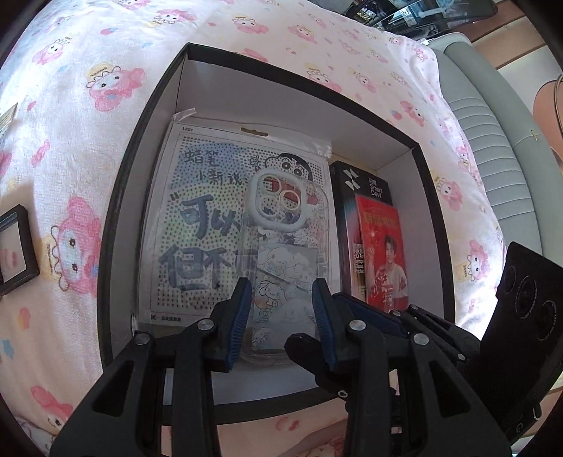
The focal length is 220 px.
How much distance lies between the spot at pixel (x=355, y=93) and the spot at pixel (x=440, y=219), point to point, in mm? Number only. 342
How much distance lies between the spot at pixel (x=163, y=342) and the spot at pixel (x=379, y=225), point to point, in mm? Number only. 240
How much distance lies between the spot at pixel (x=373, y=221) and the spot at pixel (x=283, y=403), point to point, in mm? Number only. 208
